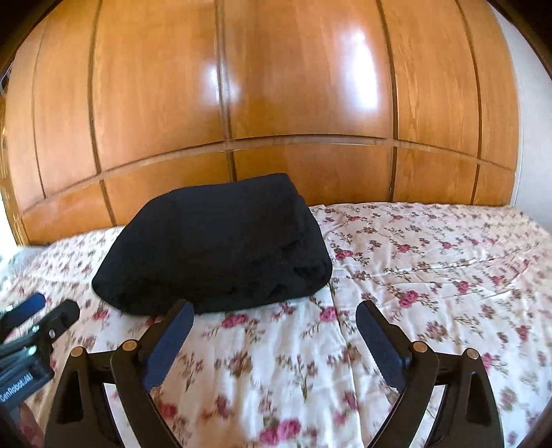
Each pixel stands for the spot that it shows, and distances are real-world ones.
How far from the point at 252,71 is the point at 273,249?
38.0 cm

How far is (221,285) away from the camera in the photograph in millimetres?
208

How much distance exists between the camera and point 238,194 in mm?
323

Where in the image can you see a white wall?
[531, 138]

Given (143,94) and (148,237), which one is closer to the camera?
(148,237)

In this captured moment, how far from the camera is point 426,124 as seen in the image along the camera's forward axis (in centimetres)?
36.7

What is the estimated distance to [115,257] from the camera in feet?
0.747

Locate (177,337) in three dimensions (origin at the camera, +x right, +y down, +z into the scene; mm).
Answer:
(-46, 46, 85)

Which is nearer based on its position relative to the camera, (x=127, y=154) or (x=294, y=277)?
(x=294, y=277)

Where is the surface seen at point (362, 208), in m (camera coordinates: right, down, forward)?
(0.184, -0.063, 0.417)

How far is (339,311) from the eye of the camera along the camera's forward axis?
19.7cm

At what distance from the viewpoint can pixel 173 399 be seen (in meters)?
0.120

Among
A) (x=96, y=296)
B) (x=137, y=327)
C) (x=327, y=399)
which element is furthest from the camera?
(x=96, y=296)

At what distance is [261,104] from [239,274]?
35.3 cm

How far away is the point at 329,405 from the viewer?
115 millimetres

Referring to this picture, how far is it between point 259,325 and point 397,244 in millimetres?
234

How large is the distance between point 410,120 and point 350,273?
413 millimetres

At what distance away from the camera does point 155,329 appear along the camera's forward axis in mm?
77

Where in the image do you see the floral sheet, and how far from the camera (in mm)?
[431,258], 247 mm
